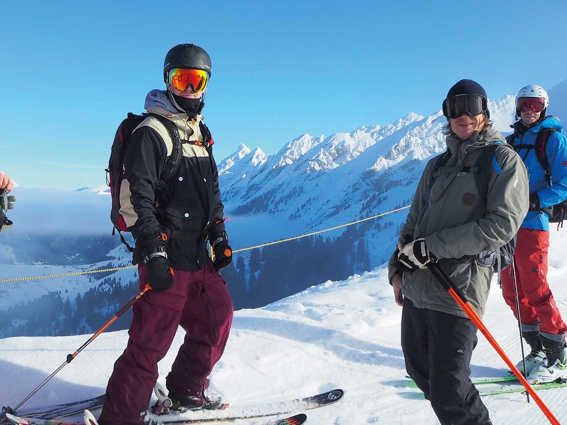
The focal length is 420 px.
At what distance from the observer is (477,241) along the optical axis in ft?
8.45

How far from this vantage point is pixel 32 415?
2952 millimetres

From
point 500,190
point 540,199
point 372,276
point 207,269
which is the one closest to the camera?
point 500,190

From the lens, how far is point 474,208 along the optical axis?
270 centimetres

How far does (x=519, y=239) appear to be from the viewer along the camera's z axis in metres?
4.24

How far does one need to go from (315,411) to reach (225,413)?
740 millimetres

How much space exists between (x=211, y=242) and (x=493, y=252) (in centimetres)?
195

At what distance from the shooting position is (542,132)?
14.3 ft

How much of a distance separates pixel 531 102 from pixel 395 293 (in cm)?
280

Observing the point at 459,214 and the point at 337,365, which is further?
the point at 337,365

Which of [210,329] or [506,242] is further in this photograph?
[210,329]

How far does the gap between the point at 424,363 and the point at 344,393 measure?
1118 mm

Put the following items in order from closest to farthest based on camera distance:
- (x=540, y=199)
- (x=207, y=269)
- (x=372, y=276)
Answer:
(x=207, y=269) → (x=540, y=199) → (x=372, y=276)

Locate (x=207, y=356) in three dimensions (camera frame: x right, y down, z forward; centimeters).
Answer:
(-58, 109, 318)

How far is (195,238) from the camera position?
9.65 feet

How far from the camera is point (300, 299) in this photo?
6.45 m

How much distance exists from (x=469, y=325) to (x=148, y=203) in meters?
2.11

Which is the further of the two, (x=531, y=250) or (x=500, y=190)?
(x=531, y=250)

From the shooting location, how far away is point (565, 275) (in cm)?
870

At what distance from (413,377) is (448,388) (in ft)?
1.36

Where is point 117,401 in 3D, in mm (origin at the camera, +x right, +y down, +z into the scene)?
(-1084, 1235, 2706)

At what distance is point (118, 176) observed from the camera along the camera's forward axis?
8.83ft

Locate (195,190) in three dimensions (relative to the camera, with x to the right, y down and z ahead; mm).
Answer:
(-611, -151, 2908)
